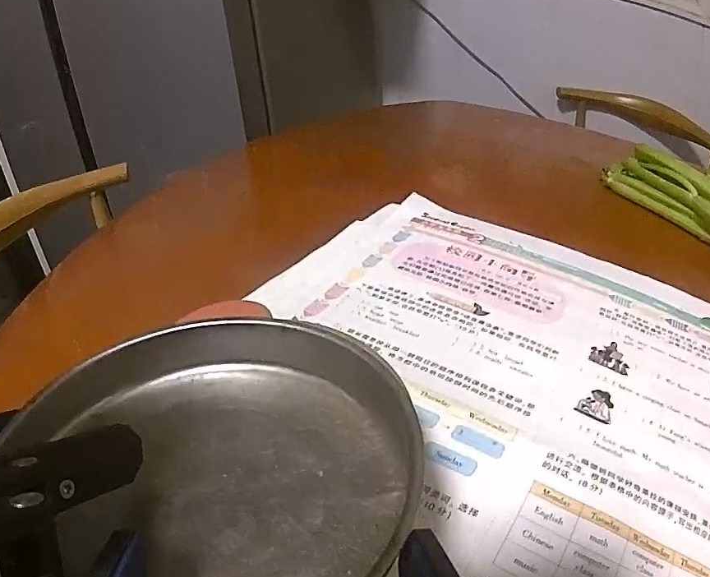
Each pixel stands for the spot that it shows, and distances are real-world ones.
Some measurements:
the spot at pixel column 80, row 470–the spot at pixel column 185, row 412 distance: 6 cm
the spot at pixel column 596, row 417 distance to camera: 21 cm
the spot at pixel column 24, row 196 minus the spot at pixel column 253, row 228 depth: 24 cm
